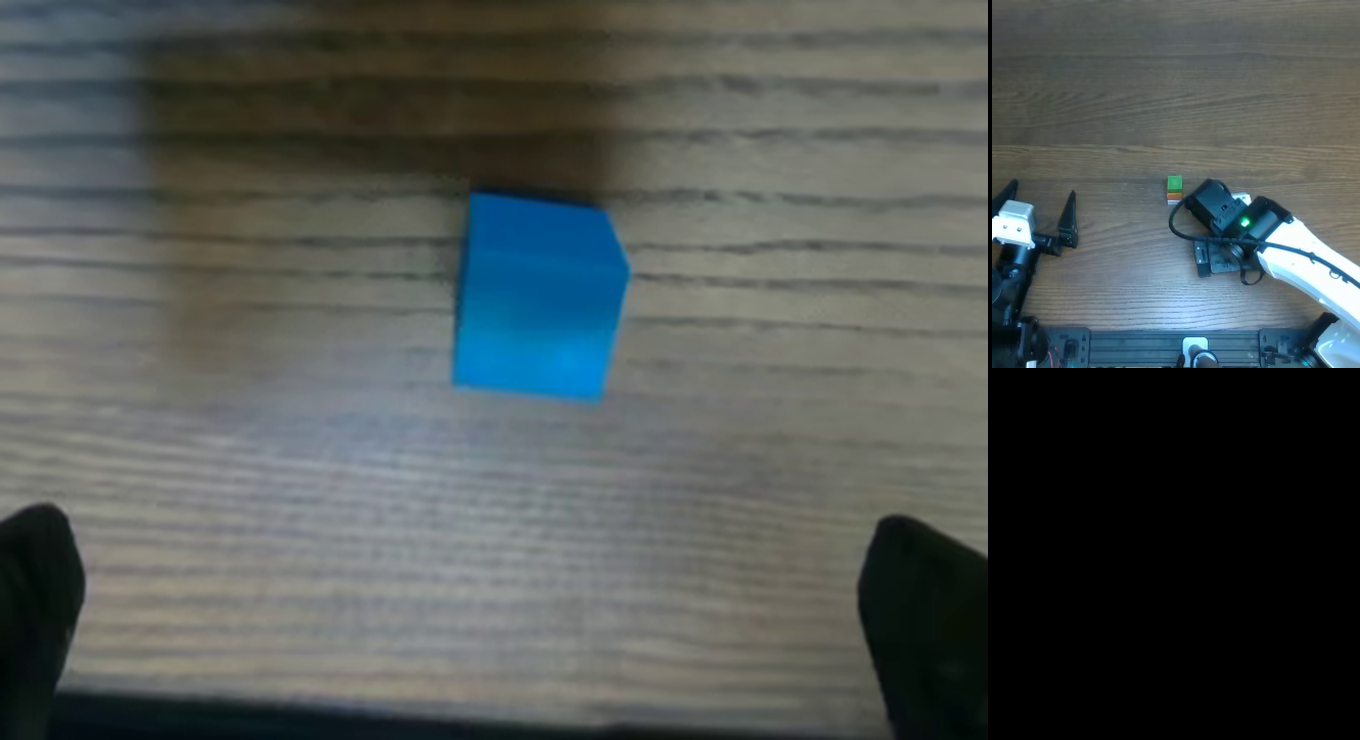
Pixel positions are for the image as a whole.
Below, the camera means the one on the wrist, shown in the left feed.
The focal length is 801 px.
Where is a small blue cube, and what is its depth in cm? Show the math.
Pixel: (538, 331)
Edges: (459, 288), (623, 304)
Apparent size = sqrt((623 - 459)^2 + (304 - 288)^2) = 165 px
Actual size ≈ 2.7 cm
Depth = focal length * actual size / apparent size = 801 * 2.7 / 165 = 13.1 cm
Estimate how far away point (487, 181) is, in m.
0.153
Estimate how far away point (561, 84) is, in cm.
14.5
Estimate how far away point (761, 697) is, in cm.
22.6
